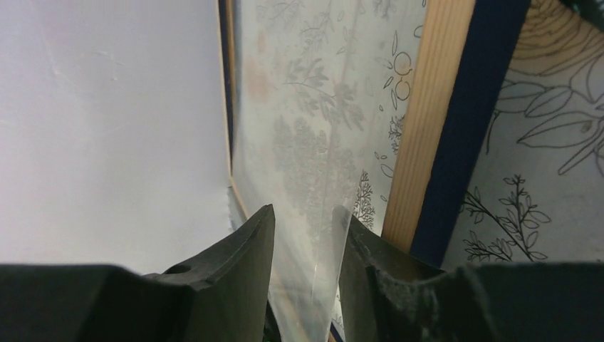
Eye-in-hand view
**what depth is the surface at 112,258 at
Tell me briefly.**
About 58 centimetres.

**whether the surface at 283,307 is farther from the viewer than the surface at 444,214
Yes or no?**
yes

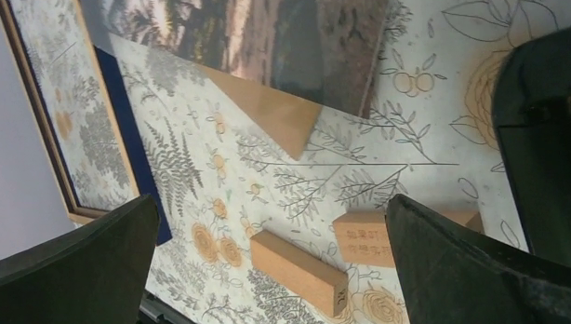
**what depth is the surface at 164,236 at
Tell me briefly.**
About 42 centimetres.

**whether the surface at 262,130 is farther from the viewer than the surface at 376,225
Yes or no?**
yes

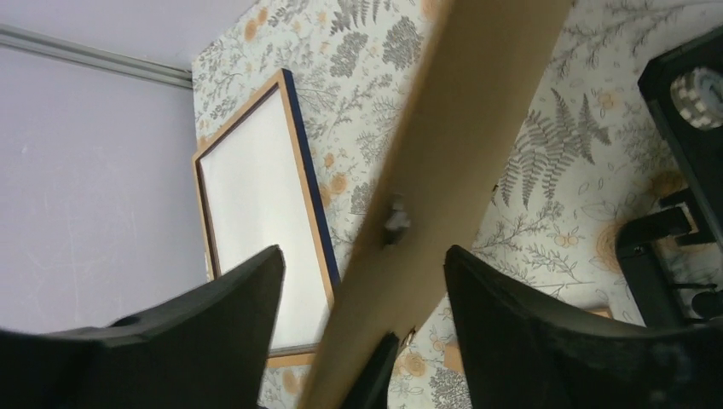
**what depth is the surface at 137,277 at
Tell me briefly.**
About 72 centimetres.

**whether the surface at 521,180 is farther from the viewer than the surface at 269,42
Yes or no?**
no

